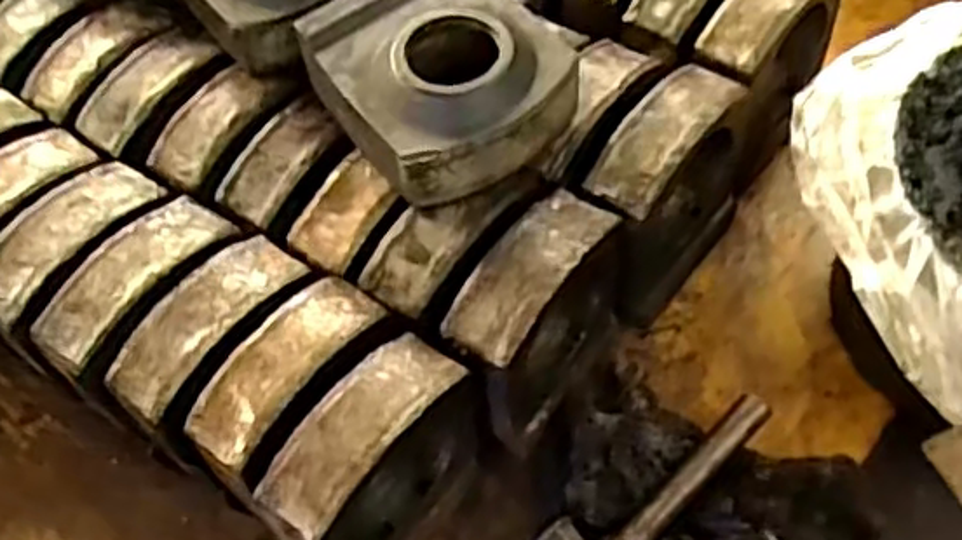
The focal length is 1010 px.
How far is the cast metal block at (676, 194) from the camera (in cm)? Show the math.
Edges: (747, 102), (619, 294)
Physical size ≈ 20.2 cm
Size in the image = √((747 − 619)² + (294 − 102)²) = 231 px
Depth = focal length × physical size / size in the image = 1010 × 20.2 / 231 = 88.3 cm
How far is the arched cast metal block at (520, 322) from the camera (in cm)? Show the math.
Edges: (622, 221), (492, 427)
Physical size ≈ 19.6 cm
Size in the image = √((622 − 492)² + (427 − 221)²) = 244 px
Depth = focal length × physical size / size in the image = 1010 × 19.6 / 244 = 81.1 cm
